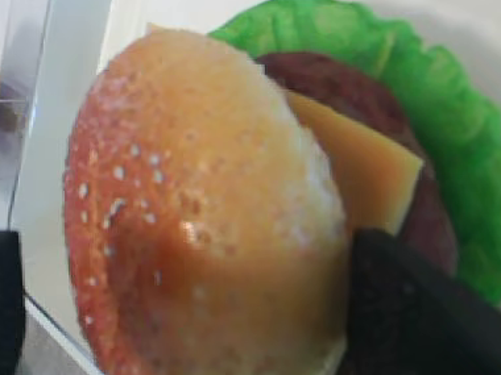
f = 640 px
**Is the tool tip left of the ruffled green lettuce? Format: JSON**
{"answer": true}

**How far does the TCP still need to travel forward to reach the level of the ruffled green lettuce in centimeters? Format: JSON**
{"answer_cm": 3.7}

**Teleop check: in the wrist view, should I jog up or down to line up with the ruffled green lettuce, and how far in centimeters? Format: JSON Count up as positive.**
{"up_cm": 1.5}

